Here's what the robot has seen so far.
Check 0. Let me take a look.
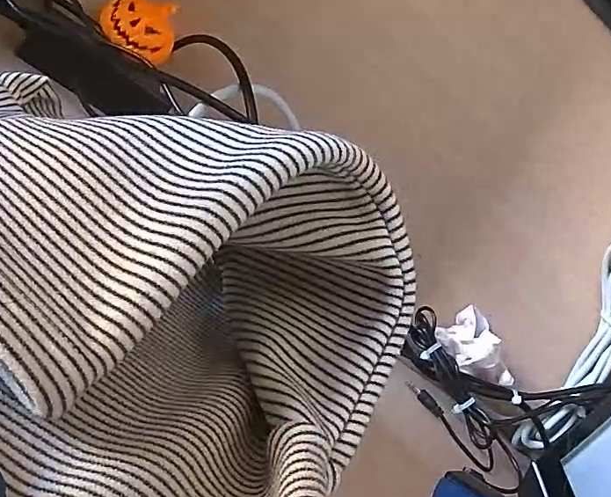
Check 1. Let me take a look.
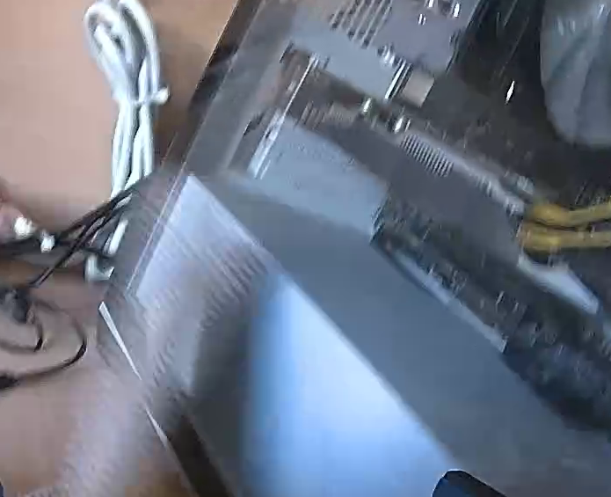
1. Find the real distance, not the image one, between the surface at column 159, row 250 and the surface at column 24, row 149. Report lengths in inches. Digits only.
4.6
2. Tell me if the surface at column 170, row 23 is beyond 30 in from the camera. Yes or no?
no
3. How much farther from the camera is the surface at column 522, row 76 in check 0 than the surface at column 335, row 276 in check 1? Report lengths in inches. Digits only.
5.8
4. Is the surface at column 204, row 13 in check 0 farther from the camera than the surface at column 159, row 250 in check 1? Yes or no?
yes
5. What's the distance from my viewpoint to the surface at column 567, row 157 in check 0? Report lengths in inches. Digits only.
18.7
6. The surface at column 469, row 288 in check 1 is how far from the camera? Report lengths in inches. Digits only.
14.8
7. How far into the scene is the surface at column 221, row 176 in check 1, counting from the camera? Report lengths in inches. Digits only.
14.7
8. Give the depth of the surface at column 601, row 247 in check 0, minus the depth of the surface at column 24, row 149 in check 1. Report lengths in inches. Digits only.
4.1
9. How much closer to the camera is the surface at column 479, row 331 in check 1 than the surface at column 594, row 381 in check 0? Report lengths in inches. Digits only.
5.1
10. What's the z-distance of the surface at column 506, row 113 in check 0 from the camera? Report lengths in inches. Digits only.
18.5
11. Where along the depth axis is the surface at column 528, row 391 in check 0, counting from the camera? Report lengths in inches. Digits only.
20.6
